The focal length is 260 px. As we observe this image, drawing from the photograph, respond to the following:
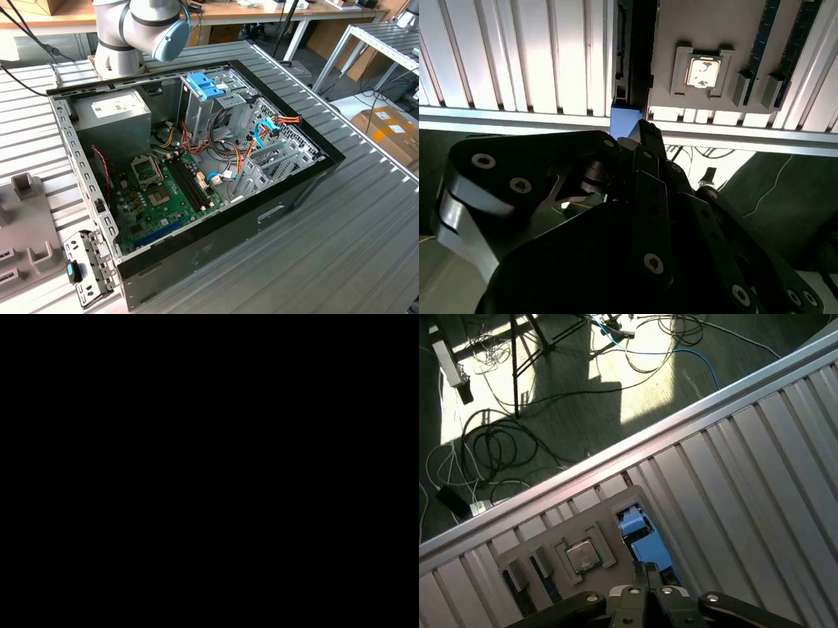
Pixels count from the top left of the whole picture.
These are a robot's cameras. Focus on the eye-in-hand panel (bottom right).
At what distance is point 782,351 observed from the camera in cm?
119.8

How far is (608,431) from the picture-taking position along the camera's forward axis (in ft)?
3.864

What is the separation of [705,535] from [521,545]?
23.9 centimetres

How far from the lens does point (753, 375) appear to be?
1.124ft

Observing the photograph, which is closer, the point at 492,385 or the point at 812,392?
the point at 812,392

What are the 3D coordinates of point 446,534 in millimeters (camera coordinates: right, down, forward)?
(-238, 79, 334)

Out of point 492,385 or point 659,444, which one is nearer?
point 659,444

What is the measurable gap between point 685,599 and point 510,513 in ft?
0.970

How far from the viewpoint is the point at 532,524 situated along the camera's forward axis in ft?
1.105

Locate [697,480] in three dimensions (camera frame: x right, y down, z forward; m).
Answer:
(0.091, 0.008, 0.343)

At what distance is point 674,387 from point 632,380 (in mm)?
195

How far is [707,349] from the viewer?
1191 millimetres

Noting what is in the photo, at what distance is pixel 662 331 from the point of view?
1190mm

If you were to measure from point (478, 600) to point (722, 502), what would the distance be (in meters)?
0.343

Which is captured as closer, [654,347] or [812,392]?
[812,392]

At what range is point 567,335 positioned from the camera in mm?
1152

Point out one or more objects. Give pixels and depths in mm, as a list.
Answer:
- ribbed table (760, 464): 342 mm
- floor (569, 412): 1178 mm

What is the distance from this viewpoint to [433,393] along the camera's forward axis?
1180 millimetres
